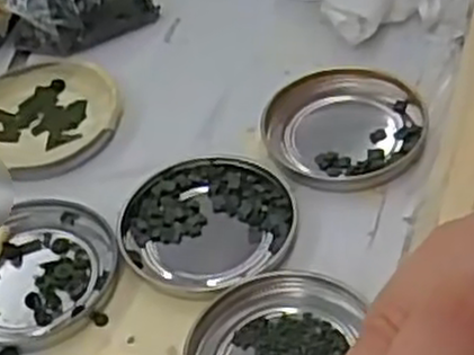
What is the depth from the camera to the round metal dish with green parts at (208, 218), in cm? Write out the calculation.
Opposite edges: (119, 226), (297, 226)
Actual span across the view ≈ 8.1 cm
Apparent span = 297 − 119 = 178 px
Focal length ≈ 860 px
Distance from the camera = focal length × actual span ÷ apparent span = 860 × 8.1 ÷ 178 = 39.1 cm
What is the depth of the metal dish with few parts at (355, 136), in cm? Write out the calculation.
Opposite edges: (260, 129), (428, 129)
Actual span across the view ≈ 8.2 cm
Apparent span = 428 − 260 = 168 px
Distance from the camera = focal length × actual span ÷ apparent span = 860 × 8.2 ÷ 168 = 42.0 cm
